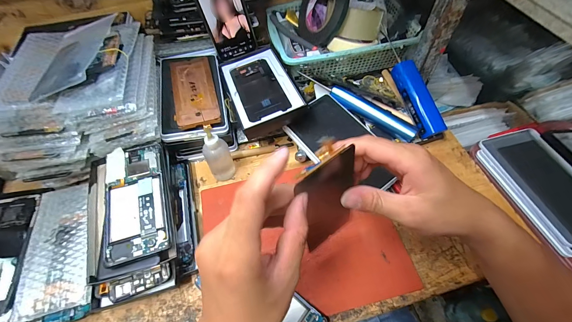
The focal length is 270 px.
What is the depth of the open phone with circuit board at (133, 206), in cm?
34.3
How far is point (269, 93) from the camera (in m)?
0.426
